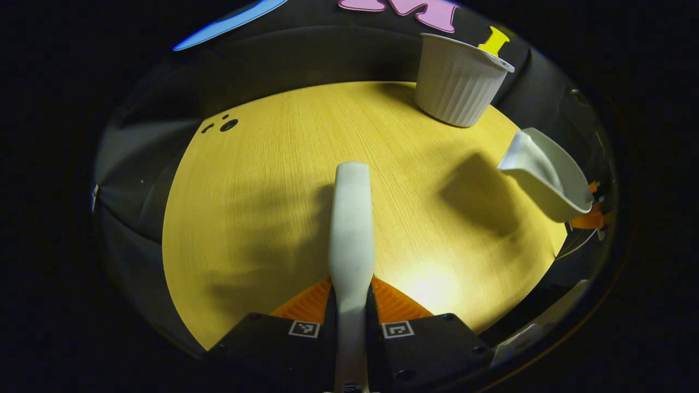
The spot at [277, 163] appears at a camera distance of 245 mm.
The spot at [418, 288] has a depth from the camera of 159 mm.
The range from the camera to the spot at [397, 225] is 198 mm.
